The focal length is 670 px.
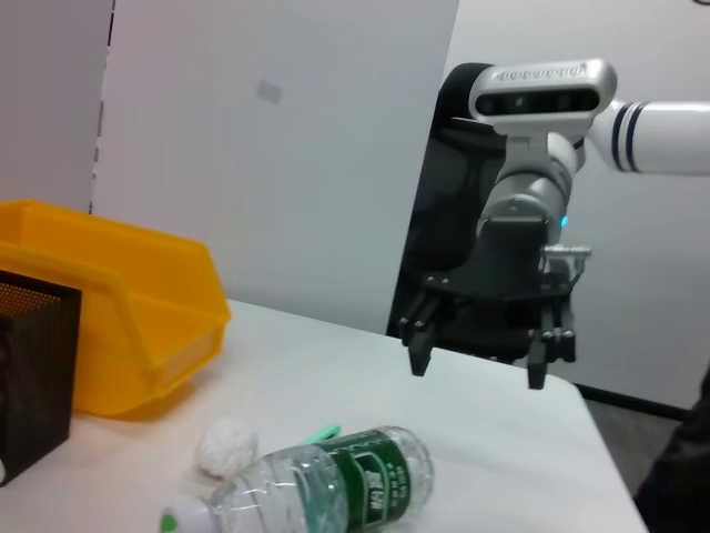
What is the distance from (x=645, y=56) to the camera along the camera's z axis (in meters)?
2.467

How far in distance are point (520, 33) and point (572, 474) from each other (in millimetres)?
2188

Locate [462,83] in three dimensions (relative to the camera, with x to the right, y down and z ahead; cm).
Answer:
(37.4, -60.9, 222.5)

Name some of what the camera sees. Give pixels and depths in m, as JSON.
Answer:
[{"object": "pen holder", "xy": [33, 368], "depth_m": 0.416}, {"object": "bottle", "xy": [334, 483], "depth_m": 0.390}, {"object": "paper ball", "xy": [224, 448], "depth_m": 0.457}, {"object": "trash can", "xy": [112, 312], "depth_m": 0.478}]

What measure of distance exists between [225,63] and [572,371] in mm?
2357

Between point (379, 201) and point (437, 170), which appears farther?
point (437, 170)

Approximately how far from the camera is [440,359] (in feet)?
2.565

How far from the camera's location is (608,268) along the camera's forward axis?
8.800 ft

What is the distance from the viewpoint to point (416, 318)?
0.444 meters

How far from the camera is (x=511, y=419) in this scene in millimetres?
659

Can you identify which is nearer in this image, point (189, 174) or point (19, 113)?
point (19, 113)

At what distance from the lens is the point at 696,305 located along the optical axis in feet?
8.900

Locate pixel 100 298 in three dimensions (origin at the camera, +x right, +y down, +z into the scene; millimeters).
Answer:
(-174, 20, 477)

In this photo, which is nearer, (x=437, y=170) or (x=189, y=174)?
(x=189, y=174)

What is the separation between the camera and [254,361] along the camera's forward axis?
0.673m

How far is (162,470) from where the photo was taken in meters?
0.463

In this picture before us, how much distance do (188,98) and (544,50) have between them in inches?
77.54

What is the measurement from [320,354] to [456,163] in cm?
167.9
